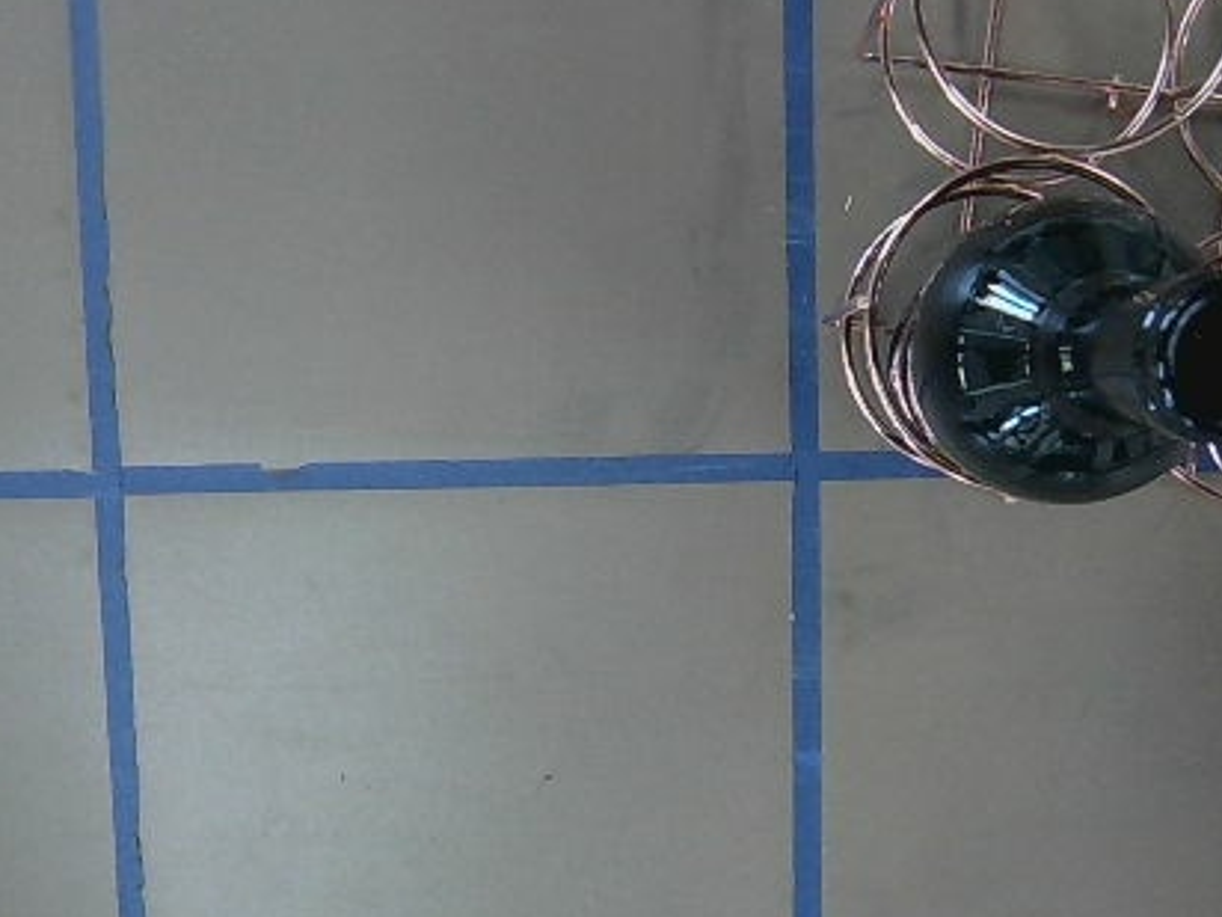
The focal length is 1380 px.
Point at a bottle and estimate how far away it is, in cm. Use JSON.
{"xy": [1078, 348], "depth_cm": 27.3}
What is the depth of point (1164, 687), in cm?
48.6
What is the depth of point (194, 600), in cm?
48.9
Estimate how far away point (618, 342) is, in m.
0.48
